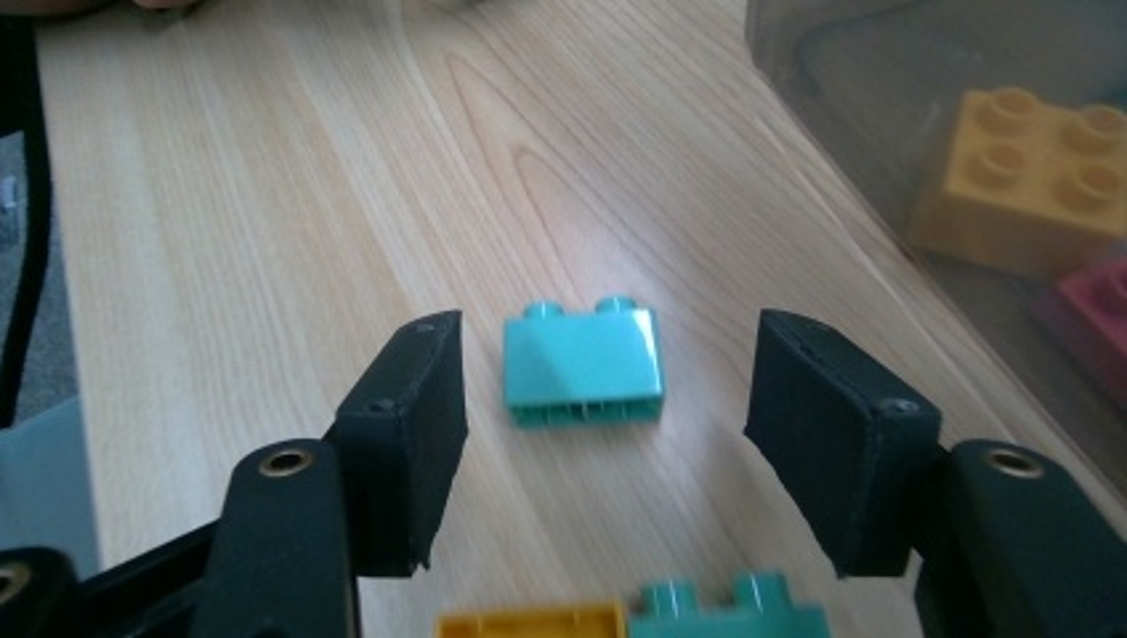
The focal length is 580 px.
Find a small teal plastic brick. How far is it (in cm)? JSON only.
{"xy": [586, 378], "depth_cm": 11.3}
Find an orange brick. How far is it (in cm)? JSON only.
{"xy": [1019, 211], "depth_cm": 11.3}
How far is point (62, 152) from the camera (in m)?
0.181
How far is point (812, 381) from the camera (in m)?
0.078
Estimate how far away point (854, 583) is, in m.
0.102
